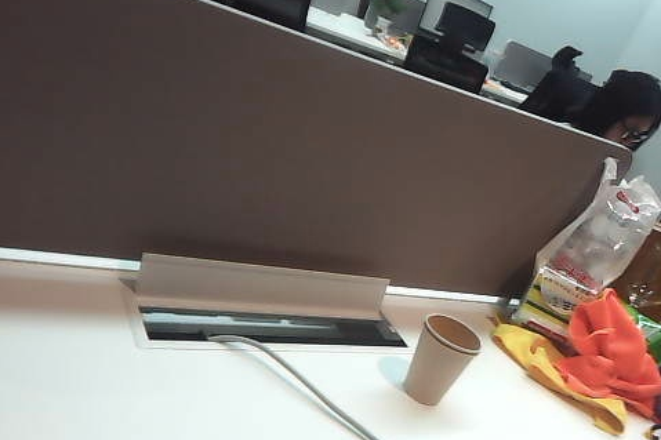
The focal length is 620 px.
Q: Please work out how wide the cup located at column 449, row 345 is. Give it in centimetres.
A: 6.1 cm.
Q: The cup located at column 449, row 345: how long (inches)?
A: 4.4 in.
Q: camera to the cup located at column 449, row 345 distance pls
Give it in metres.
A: 0.754 m.
